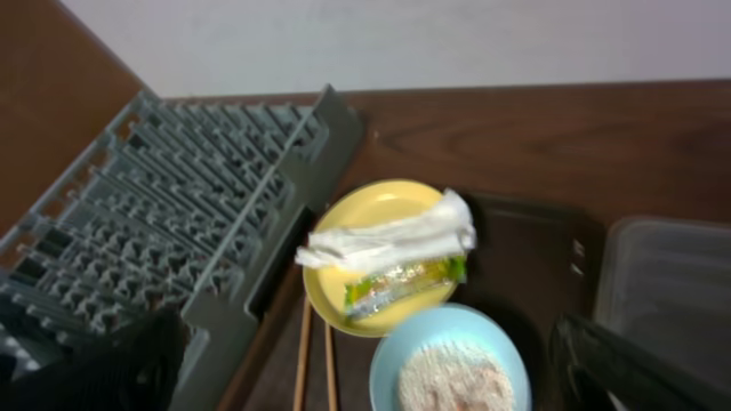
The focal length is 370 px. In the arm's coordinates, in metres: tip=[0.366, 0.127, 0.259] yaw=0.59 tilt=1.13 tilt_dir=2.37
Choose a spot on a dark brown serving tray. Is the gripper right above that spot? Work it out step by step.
Dark brown serving tray: at (533, 263)
Spot straight below the gripper: below the picture
Error right in the picture: about 0.060 m
Error up in the picture: about 0.139 m
Picture right, in the arm's axes = (cos(yaw), sin(yaw)) = (cos(0.59), sin(0.59)) = (0.831, 0.556)
Picture up, in the arm's axes = (-sin(yaw), cos(yaw)) = (-0.556, 0.831)
Move = error right * picture right + error up * picture up = 0.060 * (0.831, 0.556) + 0.139 * (-0.556, 0.831) = (-0.027, 0.149) m
New position = tip + move = (0.366, 0.127) + (-0.027, 0.149) = (0.339, 0.276) m
Length of the move = sqrt((-0.027)^2 + 0.149^2) = 0.151 m
Lined up (within 0.02 m)? 0.151 >= 0.02, so no
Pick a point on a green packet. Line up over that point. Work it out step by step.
Green packet: at (386, 285)
Spot straight below the gripper: below the picture
Error right in the picture: about -0.081 m
Error up in the picture: about 0.132 m
Picture right, in the arm's axes = (cos(yaw), sin(yaw)) = (cos(0.59), sin(0.59)) = (0.831, 0.556)
Picture up, in the arm's axes = (-sin(yaw), cos(yaw)) = (-0.556, 0.831)
Move = error right * picture right + error up * picture up = -0.081 * (0.831, 0.556) + 0.132 * (-0.556, 0.831) = (-0.141, 0.065) m
New position = tip + move = (0.366, 0.127) + (-0.141, 0.065) = (0.225, 0.192) m
Length of the move = sqrt((-0.141)^2 + 0.065^2) = 0.155 m
Lined up already (within 0.02 m)? 0.155 >= 0.02, so no
